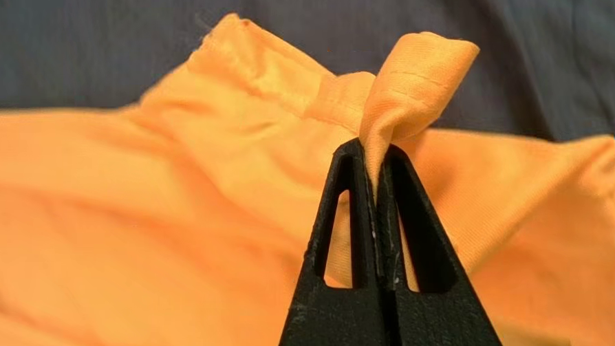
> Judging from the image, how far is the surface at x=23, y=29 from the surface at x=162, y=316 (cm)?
19.6 centimetres.
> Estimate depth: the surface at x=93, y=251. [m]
0.260 metres.
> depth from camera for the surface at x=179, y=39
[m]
0.224 metres.
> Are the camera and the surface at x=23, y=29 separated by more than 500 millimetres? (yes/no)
No.
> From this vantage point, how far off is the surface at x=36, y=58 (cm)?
27.5 centimetres.
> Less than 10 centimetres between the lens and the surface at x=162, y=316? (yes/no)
No.
